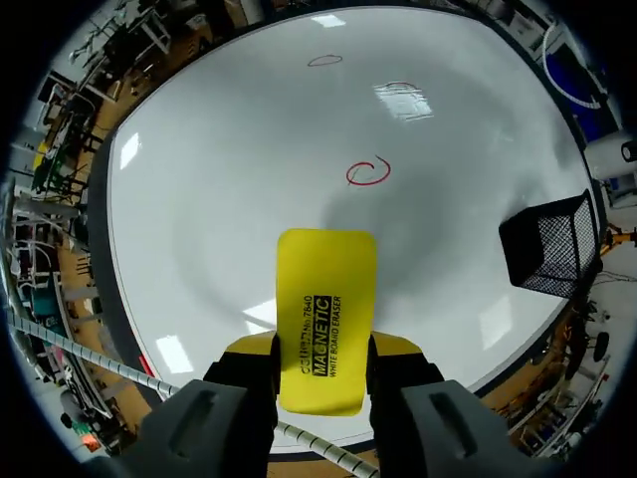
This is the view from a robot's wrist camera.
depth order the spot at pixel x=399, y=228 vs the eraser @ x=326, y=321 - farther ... spot at pixel x=399, y=228
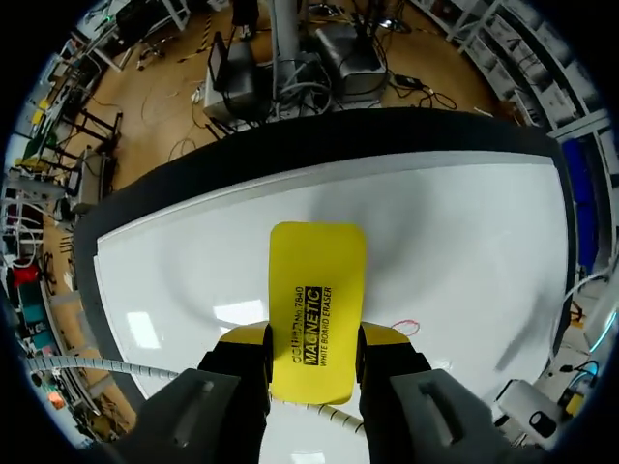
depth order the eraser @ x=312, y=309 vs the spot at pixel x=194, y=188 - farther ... spot at pixel x=194, y=188
